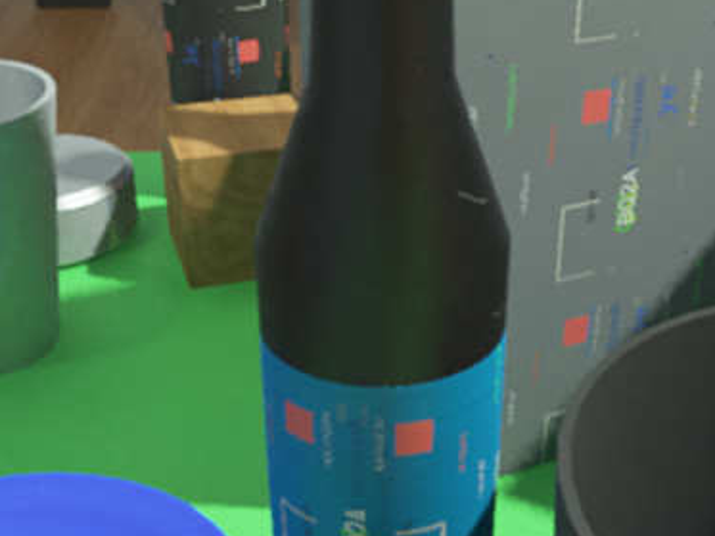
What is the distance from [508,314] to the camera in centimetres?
39.0

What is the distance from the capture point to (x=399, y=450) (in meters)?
0.278

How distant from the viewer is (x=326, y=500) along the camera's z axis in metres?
0.289

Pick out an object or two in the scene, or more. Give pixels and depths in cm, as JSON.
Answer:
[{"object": "bottle", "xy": [380, 293], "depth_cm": 25.8}, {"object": "block", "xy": [221, 180], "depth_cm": 52.3}]

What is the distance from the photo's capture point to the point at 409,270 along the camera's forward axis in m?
0.258

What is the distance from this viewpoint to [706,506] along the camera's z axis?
0.368m

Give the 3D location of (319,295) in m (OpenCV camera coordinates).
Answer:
(-0.008, 0.006, 0.262)

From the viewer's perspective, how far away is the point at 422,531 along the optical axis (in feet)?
0.953

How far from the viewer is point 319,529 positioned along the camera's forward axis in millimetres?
294

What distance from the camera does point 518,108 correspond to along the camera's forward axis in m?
0.356
